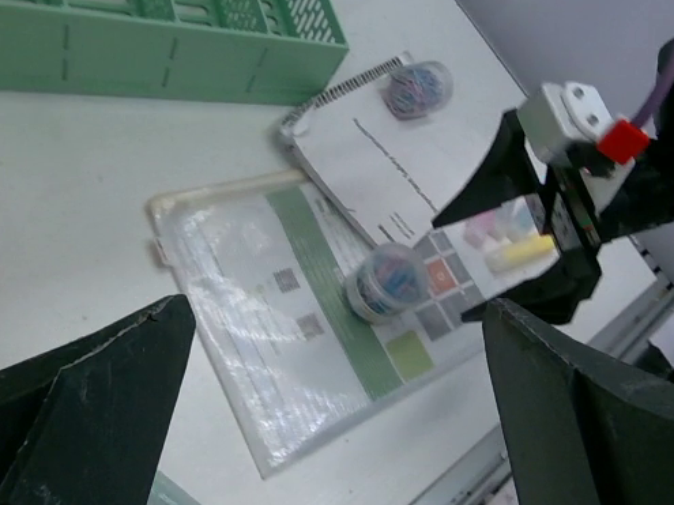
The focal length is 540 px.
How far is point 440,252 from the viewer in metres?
0.560

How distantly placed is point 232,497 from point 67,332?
16.2 centimetres

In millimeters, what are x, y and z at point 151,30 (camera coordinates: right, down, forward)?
(-146, -175, 422)

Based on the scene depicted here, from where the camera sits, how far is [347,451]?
1.395 ft

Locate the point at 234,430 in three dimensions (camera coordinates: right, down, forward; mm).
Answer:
(-75, 131, 395)

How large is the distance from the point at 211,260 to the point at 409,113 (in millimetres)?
295

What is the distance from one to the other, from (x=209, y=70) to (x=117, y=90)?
8.0 centimetres

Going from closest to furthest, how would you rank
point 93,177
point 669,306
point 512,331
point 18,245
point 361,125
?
point 512,331
point 18,245
point 93,177
point 361,125
point 669,306

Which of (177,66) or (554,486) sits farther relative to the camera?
(177,66)

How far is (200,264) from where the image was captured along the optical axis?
1.432 ft

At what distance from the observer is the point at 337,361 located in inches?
17.84

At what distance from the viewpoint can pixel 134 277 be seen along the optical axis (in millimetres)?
413

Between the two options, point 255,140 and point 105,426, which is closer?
point 105,426

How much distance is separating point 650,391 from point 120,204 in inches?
16.60

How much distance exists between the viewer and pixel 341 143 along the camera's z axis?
1.784 ft

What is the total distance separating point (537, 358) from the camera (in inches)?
4.13

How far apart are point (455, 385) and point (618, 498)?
0.440 m

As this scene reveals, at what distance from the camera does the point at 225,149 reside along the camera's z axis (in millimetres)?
503

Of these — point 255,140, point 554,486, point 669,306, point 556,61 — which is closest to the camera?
point 554,486

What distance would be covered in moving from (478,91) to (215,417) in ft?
1.823

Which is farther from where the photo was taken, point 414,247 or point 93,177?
point 414,247

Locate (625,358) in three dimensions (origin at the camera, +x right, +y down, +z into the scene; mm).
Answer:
(342, 126, 618)

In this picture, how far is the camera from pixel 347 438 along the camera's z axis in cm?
43.0
